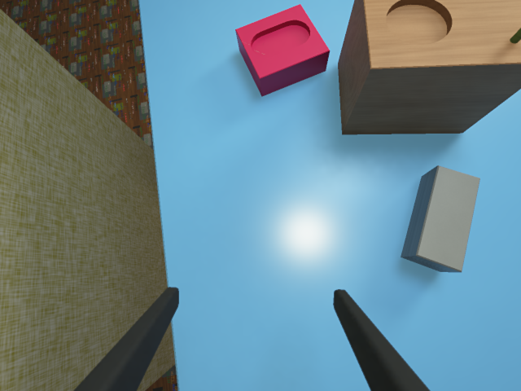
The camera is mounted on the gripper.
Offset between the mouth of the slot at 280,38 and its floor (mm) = 5 mm
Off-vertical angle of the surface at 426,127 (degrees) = 0°
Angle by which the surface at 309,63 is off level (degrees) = 89°
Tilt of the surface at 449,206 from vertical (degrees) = 90°
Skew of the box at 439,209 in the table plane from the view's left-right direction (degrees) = 68°
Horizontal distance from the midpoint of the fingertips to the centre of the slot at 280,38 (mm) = 209 mm
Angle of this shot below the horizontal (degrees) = 73°
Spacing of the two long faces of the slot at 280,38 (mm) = 30 mm
